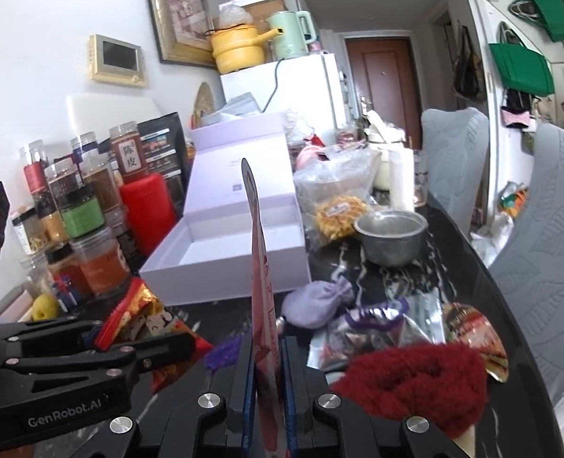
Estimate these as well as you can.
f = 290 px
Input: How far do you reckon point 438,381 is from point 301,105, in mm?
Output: about 1180 mm
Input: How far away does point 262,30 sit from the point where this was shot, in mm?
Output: about 1099 mm
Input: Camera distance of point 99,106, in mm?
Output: about 605 mm
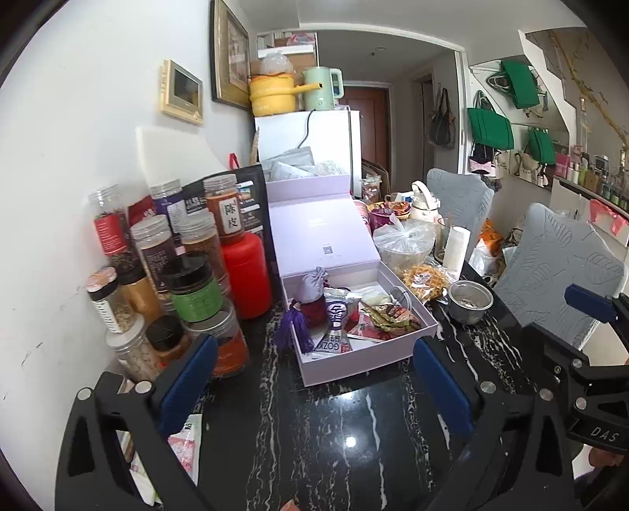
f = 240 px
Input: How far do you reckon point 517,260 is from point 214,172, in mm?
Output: about 996 mm
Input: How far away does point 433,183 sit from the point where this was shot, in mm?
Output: about 942 mm
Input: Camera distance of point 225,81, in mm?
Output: about 648 mm
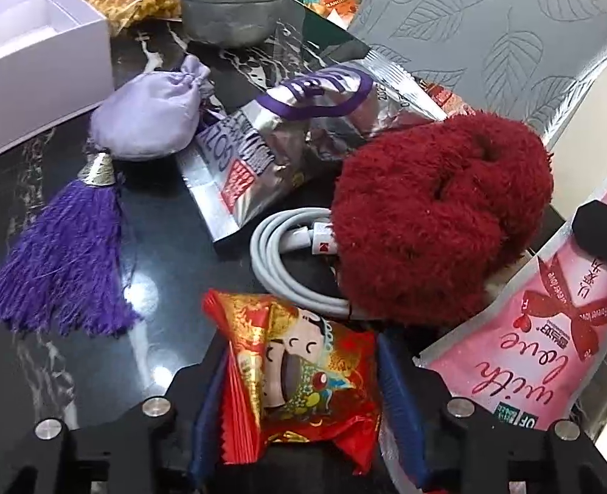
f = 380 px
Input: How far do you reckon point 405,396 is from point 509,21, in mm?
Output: about 533 mm
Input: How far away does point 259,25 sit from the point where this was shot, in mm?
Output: about 250 mm
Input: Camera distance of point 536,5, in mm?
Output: about 359 mm
